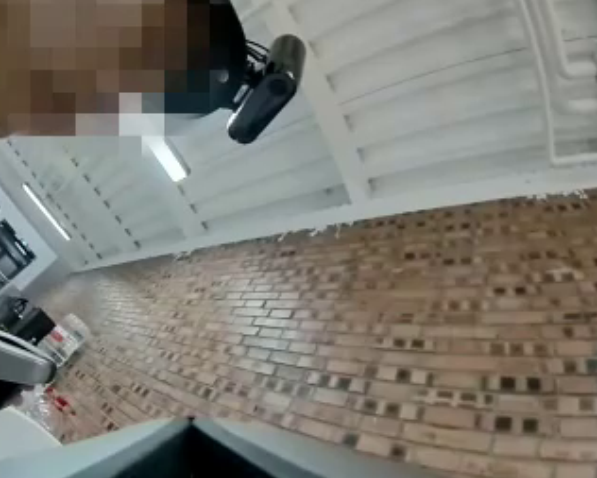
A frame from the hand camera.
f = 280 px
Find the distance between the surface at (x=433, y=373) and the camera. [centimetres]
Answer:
85.7 cm.
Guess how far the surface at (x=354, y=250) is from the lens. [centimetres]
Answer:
153.6 cm.
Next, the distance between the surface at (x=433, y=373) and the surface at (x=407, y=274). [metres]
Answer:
0.464 m.
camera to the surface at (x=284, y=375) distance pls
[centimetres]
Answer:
104.1 cm.
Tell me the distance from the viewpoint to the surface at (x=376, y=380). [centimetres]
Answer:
90.1 cm.
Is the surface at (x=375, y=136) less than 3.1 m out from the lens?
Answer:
Yes.
